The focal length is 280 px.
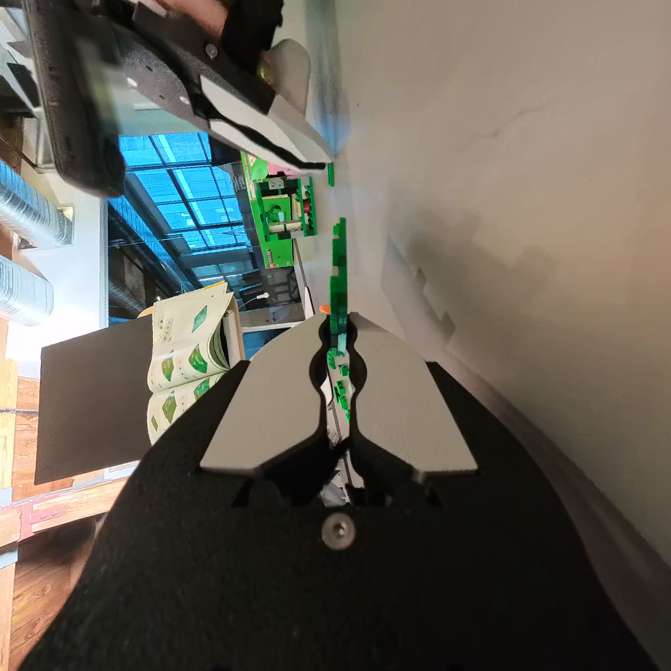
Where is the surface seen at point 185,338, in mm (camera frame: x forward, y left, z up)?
(537, 287, -6)

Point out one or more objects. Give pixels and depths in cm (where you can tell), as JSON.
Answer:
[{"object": "green box", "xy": [280, 251], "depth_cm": 69.6}, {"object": "table", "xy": [509, 145], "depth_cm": 7.1}, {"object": "open instruction booklet", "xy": [188, 348], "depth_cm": 50.5}, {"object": "green frame build", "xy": [286, 207]}, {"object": "checkered panel", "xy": [339, 283], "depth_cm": 11.1}, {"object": "black board", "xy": [94, 403], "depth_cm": 57.1}]

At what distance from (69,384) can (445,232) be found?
78.6 cm

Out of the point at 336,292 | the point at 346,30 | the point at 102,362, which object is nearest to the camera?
the point at 336,292

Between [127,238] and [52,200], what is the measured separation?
1.259 meters

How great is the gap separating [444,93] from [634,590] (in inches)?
5.47

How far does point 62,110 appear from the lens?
155 mm

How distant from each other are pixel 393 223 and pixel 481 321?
0.240 ft

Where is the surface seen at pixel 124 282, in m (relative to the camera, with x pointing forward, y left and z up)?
(4.239, 3.181, 0.792)

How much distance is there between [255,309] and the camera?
489.1 cm

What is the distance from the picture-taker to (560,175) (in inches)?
2.38

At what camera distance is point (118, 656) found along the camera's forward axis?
3.7cm

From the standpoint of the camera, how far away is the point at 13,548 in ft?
6.977

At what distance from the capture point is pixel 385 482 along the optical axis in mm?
70

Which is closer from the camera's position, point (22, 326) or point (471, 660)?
point (471, 660)

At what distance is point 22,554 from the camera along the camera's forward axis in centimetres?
253.1

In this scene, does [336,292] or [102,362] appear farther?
[102,362]

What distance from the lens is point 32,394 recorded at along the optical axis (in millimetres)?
2944
